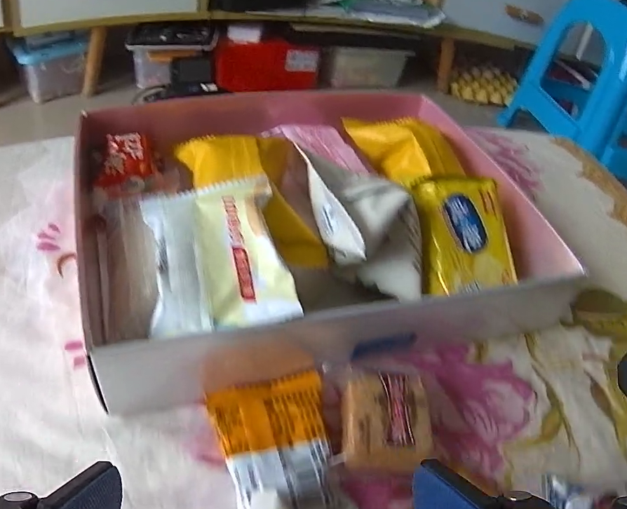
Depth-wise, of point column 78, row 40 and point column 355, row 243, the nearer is point column 355, row 243.
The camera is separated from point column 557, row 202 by 408 mm.
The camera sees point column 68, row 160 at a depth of 338 mm.
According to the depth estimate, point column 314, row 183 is 265 mm from the camera.
